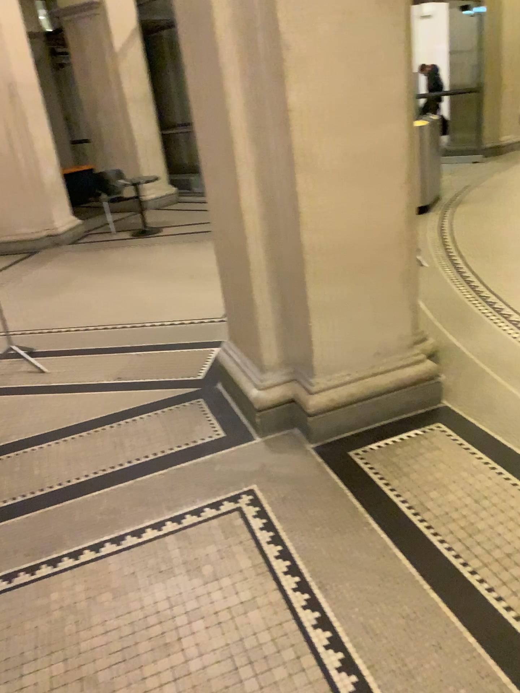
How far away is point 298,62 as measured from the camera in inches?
85.2

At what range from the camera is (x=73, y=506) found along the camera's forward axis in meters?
2.48

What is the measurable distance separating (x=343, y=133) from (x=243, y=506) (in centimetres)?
156

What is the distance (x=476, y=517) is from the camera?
2.09 metres

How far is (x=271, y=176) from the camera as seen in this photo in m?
2.43

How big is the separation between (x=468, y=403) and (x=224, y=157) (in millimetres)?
1642

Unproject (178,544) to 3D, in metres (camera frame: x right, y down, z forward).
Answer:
(-0.30, 0.78, 2.18)

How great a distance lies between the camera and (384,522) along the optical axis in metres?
2.13

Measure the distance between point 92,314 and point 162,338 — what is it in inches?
37.8

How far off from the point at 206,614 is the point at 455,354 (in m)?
2.08

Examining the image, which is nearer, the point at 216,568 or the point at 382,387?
the point at 216,568

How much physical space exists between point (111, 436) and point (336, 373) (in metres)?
1.22

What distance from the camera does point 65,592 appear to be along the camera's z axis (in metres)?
2.03

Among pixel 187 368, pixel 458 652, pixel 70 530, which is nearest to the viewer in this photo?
pixel 458 652

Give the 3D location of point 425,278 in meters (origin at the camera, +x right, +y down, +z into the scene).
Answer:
(1.32, -0.48, 4.57)

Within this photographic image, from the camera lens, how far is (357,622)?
5.75 feet

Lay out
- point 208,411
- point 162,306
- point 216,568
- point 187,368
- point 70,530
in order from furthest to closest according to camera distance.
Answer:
1. point 162,306
2. point 187,368
3. point 208,411
4. point 70,530
5. point 216,568

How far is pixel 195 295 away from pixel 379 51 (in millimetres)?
3029

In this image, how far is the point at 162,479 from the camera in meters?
2.59

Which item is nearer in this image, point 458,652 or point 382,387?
point 458,652

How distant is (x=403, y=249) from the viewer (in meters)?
2.60

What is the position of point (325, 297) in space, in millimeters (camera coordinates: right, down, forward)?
(294, -183, 2553)

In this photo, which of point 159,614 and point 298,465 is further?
point 298,465
